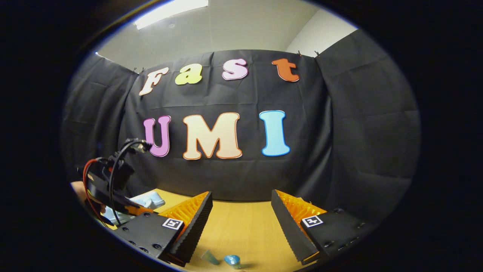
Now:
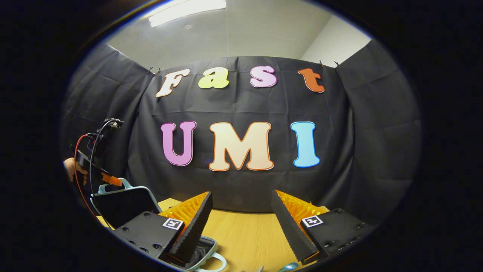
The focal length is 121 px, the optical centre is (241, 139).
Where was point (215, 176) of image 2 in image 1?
[189, 165]
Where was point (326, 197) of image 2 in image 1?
[303, 188]
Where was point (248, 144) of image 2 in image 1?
[217, 134]
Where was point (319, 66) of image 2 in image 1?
[296, 56]
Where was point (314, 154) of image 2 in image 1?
[283, 143]
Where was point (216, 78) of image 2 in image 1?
[190, 74]
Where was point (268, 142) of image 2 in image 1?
[236, 131]
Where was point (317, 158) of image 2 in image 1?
[287, 147]
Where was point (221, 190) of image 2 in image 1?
[195, 178]
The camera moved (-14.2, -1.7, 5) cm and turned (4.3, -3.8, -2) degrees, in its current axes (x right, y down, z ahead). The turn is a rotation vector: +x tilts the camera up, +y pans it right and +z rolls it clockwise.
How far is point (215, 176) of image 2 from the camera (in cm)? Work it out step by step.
In image 1: (189, 165)
Lens distortion: too large to triangulate
Estimated depth ≈ 66.9 cm
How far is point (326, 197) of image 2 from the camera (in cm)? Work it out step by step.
In image 1: (303, 188)
Lens distortion: too large to triangulate
Estimated depth ≈ 64.7 cm
